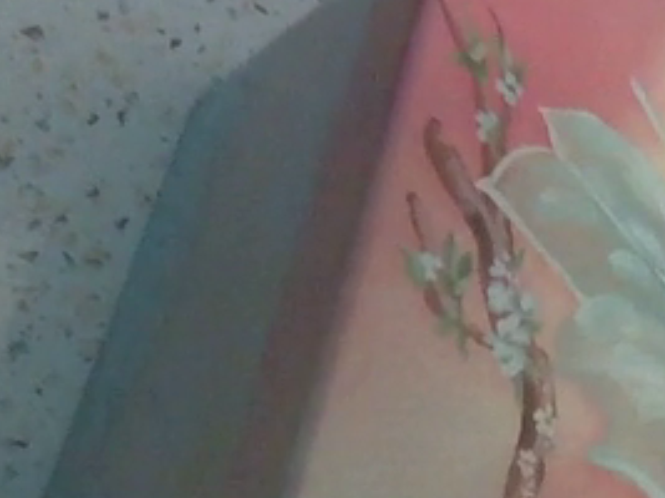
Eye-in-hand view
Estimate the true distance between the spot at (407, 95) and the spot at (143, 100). About 94 millimeters.
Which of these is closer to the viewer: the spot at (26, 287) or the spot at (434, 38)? The spot at (434, 38).
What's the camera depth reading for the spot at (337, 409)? About 82 millimeters.
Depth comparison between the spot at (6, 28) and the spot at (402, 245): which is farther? The spot at (6, 28).
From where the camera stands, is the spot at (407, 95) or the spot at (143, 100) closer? The spot at (407, 95).
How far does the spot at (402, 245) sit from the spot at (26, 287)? About 93 millimeters.
